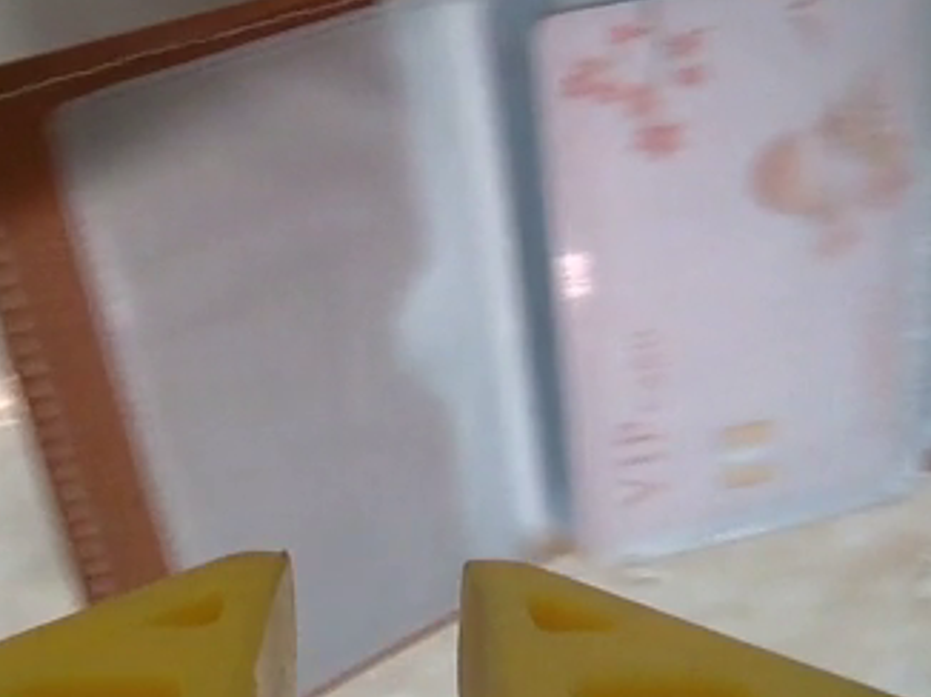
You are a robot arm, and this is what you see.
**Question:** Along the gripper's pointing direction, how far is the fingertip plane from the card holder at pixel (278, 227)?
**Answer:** About 6.2 centimetres

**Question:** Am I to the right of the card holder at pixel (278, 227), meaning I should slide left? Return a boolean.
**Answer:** True

